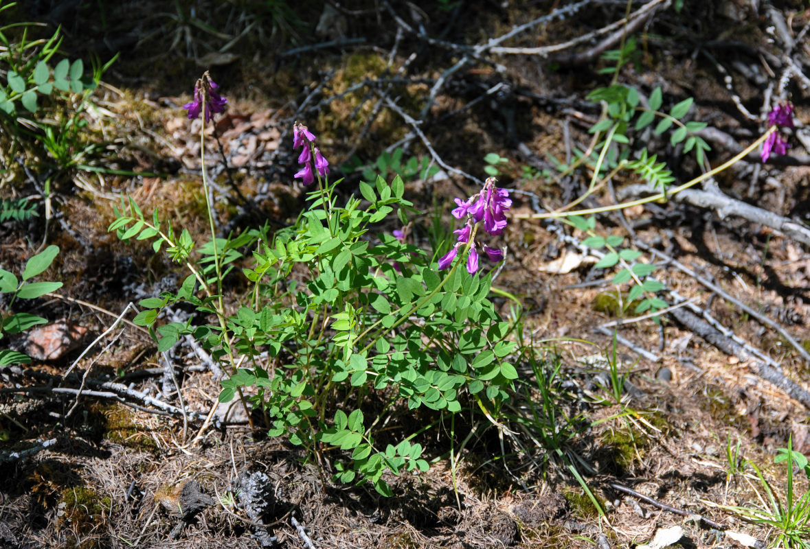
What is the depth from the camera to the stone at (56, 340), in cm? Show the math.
Opposite edges: (25, 351), (87, 329)
Physical span across the line of sight ≈ 28.4 cm
Span in pixels = sqrt((87 - 25)^2 + (351 - 329)^2) = 66 px
Focal length ≈ 550 px
Distance from the camera = focal length * physical span / span in pixels = 550 * 28.4 / 66 = 236.7 cm
